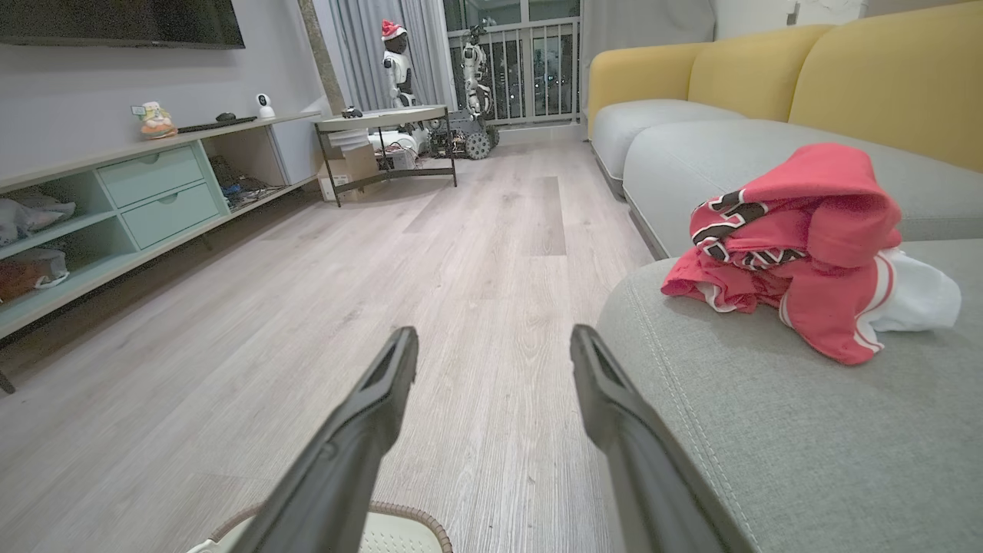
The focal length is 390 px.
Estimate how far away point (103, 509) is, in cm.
65.2
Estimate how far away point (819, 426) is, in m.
0.26
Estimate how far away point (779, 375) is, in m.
0.30
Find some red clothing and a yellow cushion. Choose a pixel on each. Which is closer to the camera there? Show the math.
Red clothing: pixel (789, 235), depth ≈ 31.2 cm
Yellow cushion: pixel (746, 67), depth ≈ 174.3 cm
Depths: 31.2 < 174.3
Closer: red clothing
